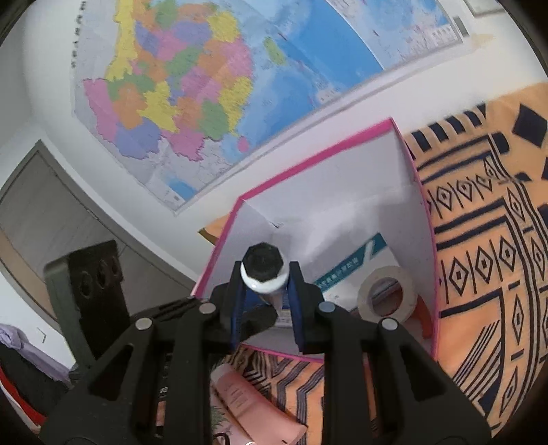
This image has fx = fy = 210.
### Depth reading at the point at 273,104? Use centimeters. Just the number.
29.0

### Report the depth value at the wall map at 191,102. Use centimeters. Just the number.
33.3

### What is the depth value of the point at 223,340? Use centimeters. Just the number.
6.7

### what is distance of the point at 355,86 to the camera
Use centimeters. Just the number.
22.0

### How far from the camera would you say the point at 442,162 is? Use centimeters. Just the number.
19.9

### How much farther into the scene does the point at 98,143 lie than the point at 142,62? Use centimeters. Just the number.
30.2

